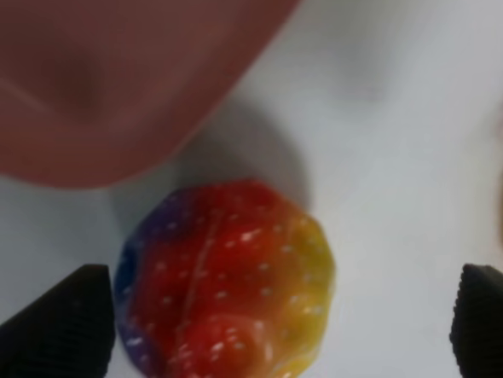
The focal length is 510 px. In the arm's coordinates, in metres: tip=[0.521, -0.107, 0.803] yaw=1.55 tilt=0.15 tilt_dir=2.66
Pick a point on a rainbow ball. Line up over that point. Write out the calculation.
Rainbow ball: pixel (223, 280)
Going straight down, the gripper lands at: (285, 283)
Gap right in the picture ≈ -0.016 m
Gap up in the picture ≈ 0.003 m
Picture right, in the arm's axes = (cos(yaw), sin(yaw)) = (cos(1.55), sin(1.55)) = (0.021, 1.000)
Picture up, in the arm's axes = (-sin(yaw), cos(yaw)) = (-1.000, 0.021)
Move = gap right × picture right + gap up × picture up = -0.016 × (0.021, 1.000) + 0.003 × (-1.000, 0.021) = (-0.003, -0.016) m
Goal = tip + move = (0.521, -0.107) + (-0.003, -0.016) = (0.518, -0.123) m
Length of the move = √((-0.003)² + (-0.016)²) = 0.016 m
Lined up before the move (within 0.02 m)? 0.016 < 0.02, so yes
